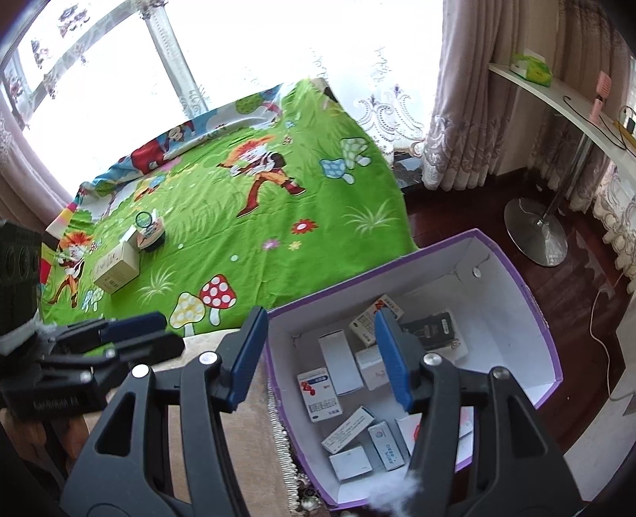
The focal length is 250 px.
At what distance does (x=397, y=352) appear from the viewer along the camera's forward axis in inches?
3.28

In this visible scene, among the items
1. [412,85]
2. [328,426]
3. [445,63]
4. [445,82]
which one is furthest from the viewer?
[412,85]

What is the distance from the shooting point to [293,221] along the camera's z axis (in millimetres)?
354

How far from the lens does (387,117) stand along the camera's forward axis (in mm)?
847

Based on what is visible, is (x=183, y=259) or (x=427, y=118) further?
(x=427, y=118)

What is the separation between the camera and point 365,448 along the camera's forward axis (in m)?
0.229

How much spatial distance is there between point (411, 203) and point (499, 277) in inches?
35.40

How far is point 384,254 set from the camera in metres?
0.293

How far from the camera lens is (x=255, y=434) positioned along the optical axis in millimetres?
163

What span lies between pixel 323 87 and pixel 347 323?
1.327 feet

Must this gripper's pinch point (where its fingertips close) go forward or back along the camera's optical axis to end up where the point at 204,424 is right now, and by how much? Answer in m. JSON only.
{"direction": "back", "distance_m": 0.082}

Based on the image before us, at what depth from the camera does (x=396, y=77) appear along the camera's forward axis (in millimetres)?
686

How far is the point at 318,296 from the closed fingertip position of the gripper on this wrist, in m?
0.148

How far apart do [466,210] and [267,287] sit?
108.7 cm

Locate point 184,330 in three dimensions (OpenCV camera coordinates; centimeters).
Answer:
(-18.6, 11.2, 28.0)

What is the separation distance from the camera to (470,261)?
12.62 inches

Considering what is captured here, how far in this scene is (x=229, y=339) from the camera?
0.293ft

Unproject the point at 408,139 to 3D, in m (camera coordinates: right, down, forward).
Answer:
(0.403, -0.501, 1.006)

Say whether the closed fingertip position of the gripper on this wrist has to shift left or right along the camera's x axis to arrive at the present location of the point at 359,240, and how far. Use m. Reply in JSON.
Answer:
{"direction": "right", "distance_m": 0.047}

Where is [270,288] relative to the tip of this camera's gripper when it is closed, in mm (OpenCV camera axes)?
(-65, 14, 164)

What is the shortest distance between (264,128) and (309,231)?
0.384m

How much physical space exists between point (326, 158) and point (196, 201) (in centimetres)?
26.4

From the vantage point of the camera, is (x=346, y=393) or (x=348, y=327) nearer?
(x=346, y=393)

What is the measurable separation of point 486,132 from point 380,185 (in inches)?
32.14

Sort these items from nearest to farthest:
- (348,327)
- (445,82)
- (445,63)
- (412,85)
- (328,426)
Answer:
(328,426)
(348,327)
(445,63)
(445,82)
(412,85)

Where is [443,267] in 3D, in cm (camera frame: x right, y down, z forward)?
(18.4, 3.0, 33.9)
